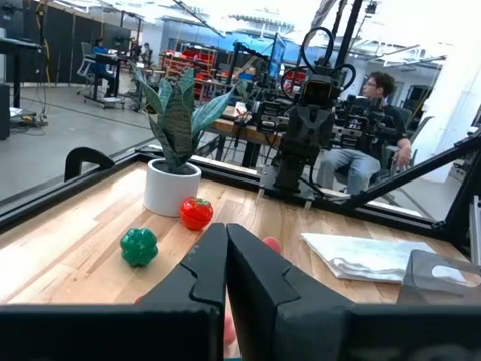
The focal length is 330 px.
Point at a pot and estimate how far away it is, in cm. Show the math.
Location: (169, 187)
Edge pixels: (146, 184), (196, 193)
Span in the image = √((196 − 146)² + (193 − 184)²) = 51 px
Actual span ≈ 8.9 cm
Depth = focal length × actual span ÷ span in the image = 330 × 8.9 ÷ 51 = 57.6 cm
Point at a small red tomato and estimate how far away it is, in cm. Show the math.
Location: (195, 210)
Edge pixels: (179, 213), (212, 213)
Span in the image = 212 − 179 = 33 px
Actual span ≈ 5.3 cm
Depth = focal length × actual span ÷ span in the image = 330 × 5.3 ÷ 33 = 53.0 cm
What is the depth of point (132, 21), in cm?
506.5
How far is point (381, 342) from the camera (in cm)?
3.6
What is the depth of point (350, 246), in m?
0.56
